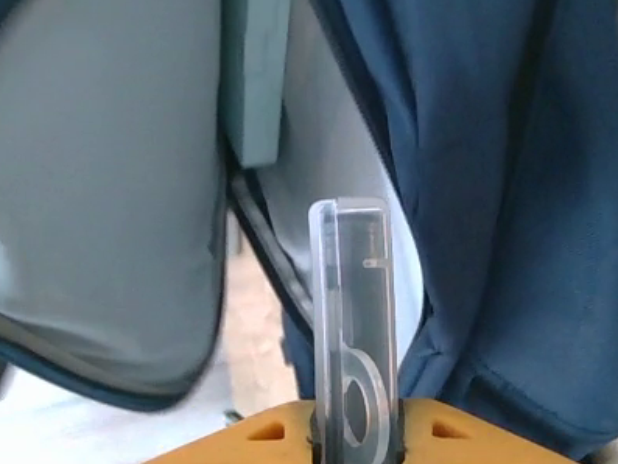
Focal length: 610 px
**I'd like the distance from the camera to pixel [516, 416]. Give it in mm. Return JSON.**
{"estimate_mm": 233}

**camera to pixel [349, 410] distance pls
Give it in mm. Return JSON.**
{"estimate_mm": 79}

**Not the pixel distance, the real one: how far is pixel [27, 419] from pixel [497, 432] in mm? Return JSON.**
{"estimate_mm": 847}

**Of pixel [497, 432] and pixel [56, 394], which is a longer way from the camera? Return JSON.**
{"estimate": "pixel [56, 394]"}

**What is the distance between pixel [56, 394] and pixel [516, 416], measured point to point in mm? Return JSON.**
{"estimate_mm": 725}

